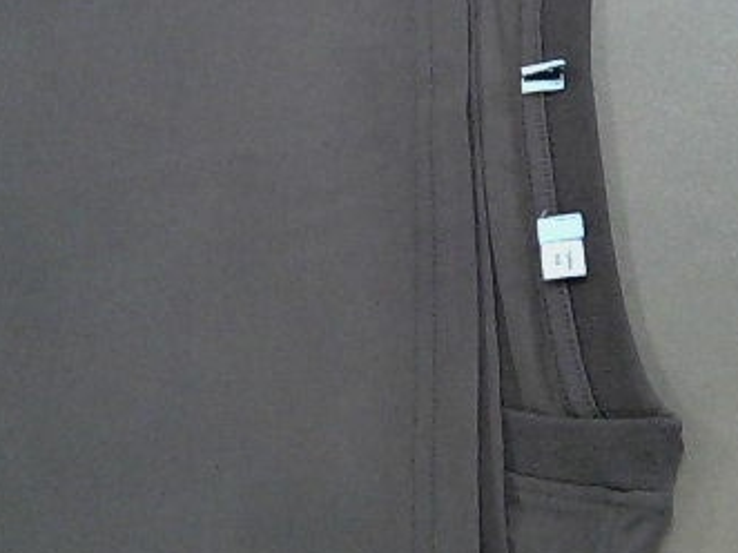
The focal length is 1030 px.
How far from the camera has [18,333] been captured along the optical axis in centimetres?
36.8

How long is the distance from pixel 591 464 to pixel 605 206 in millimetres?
73

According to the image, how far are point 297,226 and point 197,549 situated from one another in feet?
0.337

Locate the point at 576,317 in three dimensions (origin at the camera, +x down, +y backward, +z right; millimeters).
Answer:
(12, -285, 58)

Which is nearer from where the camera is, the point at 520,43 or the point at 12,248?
the point at 520,43

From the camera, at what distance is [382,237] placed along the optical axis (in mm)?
318

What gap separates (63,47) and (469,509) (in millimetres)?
238

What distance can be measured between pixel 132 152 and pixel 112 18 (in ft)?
0.192

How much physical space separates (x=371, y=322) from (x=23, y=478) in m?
0.131

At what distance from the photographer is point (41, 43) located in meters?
0.404

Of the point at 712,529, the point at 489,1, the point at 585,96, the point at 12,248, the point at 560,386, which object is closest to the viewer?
the point at 712,529

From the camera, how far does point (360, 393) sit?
1.006 ft

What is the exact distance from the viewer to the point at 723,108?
0.284m

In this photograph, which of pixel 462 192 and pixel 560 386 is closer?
pixel 560 386

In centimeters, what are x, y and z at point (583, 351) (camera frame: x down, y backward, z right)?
(2.1, -28.2, 5.9)

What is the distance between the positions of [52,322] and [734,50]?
0.240m

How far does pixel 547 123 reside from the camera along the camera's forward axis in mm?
305

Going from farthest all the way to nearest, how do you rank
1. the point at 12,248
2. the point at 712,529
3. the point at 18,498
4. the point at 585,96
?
1. the point at 12,248
2. the point at 18,498
3. the point at 585,96
4. the point at 712,529

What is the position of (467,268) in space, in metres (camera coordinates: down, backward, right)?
(-0.002, -0.302, 0.029)

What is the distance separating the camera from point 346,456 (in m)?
0.303

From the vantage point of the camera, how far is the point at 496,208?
303 millimetres

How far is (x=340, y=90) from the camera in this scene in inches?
13.38

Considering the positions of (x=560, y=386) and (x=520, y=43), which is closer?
(x=560, y=386)
